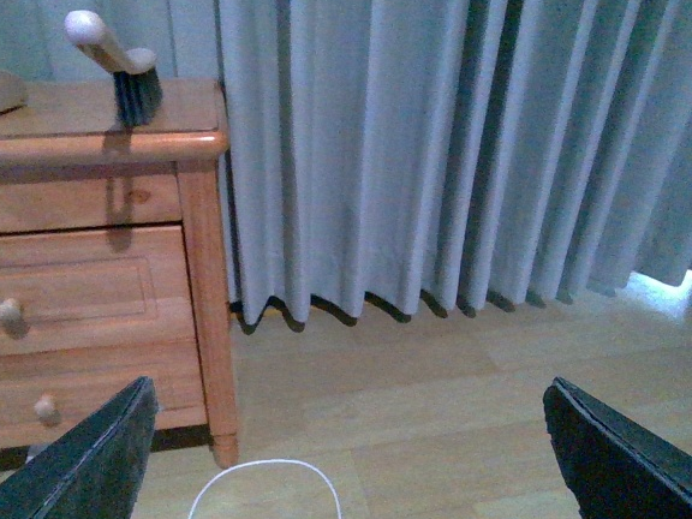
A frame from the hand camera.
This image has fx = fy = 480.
* **gripper-frame in-plane TCP move to the cream plastic handle @ [87, 30]:** Left 18.7 centimeters, up 5.8 centimeters.
* **forward TCP travel left to the cream plastic handle @ [87, 30]:** 35.9 centimeters.
